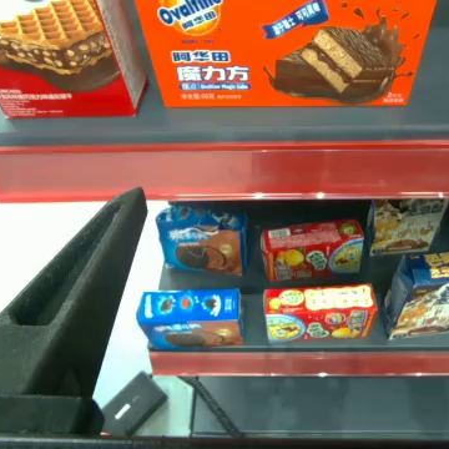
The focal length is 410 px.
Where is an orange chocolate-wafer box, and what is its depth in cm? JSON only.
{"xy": [286, 51], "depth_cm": 25.5}
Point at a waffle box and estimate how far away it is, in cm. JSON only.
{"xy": [48, 56], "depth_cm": 25.2}
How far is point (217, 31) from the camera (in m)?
0.247
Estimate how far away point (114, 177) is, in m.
0.287
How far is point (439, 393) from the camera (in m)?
0.905
